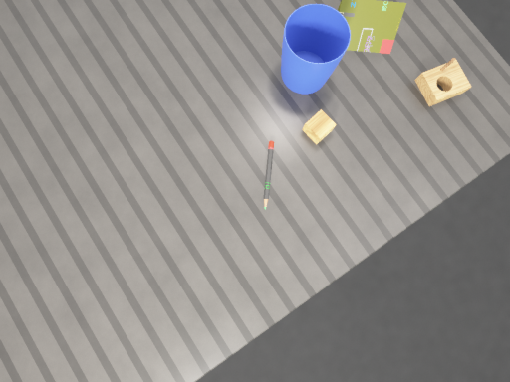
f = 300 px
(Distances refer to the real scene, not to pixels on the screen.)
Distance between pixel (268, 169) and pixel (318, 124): 10.1 cm
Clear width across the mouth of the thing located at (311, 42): 8.6 cm
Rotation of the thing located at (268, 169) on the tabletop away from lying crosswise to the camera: 84°
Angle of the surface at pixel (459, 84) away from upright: 89°
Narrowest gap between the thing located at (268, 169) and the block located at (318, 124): 5.0 cm
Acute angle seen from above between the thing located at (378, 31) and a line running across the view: 4°
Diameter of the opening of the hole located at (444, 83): 2.6 cm
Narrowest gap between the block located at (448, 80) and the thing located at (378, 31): 6.0 cm
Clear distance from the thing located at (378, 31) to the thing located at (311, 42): 2.6 cm
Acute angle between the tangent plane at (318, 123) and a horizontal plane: 0°
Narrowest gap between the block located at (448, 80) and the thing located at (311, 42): 14.4 cm
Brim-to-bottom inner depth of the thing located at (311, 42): 9.2 cm
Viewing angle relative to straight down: 9°
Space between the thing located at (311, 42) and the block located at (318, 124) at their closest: 3.8 cm
